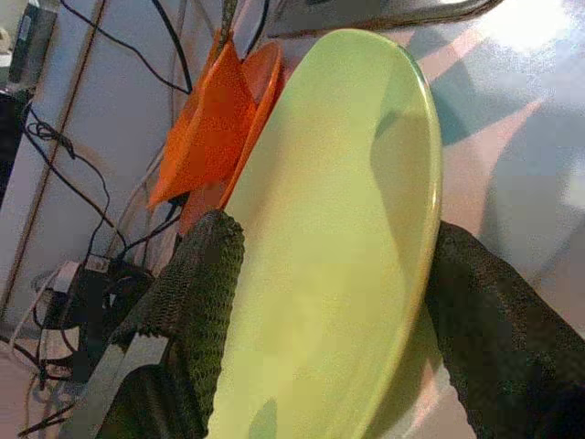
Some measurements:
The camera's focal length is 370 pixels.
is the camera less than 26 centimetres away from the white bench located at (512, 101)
Yes
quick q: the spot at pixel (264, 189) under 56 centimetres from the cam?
Yes
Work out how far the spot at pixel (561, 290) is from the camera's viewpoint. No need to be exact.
~9 centimetres
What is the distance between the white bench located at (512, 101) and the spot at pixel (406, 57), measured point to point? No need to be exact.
~4 centimetres
